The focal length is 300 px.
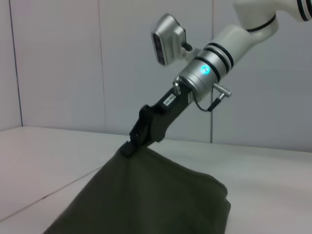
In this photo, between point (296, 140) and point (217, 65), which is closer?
point (217, 65)

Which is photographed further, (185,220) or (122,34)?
(122,34)

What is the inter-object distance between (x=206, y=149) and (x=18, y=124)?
0.742 m

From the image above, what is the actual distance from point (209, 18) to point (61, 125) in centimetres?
63.8

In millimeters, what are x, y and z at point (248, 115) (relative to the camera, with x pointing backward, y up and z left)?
(-825, 9, -266)

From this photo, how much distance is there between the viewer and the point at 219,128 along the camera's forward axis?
865 millimetres

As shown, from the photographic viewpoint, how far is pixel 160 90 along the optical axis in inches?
36.43

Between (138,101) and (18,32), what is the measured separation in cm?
52.2

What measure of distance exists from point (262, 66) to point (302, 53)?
3.85 inches

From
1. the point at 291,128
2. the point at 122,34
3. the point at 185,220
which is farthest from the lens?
the point at 122,34

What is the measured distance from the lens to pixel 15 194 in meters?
0.555

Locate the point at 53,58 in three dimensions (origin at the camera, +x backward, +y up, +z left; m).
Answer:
(-1.056, 0.213, 0.348)

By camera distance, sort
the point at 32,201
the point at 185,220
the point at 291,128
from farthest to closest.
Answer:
the point at 291,128 → the point at 32,201 → the point at 185,220

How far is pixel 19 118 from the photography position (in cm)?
114.9

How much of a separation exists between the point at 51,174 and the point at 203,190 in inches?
13.50

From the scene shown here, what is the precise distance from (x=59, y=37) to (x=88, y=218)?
0.775 metres

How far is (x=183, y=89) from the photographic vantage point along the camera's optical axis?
48.6cm

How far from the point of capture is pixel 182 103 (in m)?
0.491

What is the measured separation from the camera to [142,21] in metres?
0.904

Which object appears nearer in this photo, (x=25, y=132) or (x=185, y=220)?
(x=185, y=220)

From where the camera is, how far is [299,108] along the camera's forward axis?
769 millimetres

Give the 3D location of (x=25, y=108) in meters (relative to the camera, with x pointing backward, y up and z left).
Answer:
(-1.145, 0.040, 0.487)

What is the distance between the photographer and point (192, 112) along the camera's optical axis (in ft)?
2.946
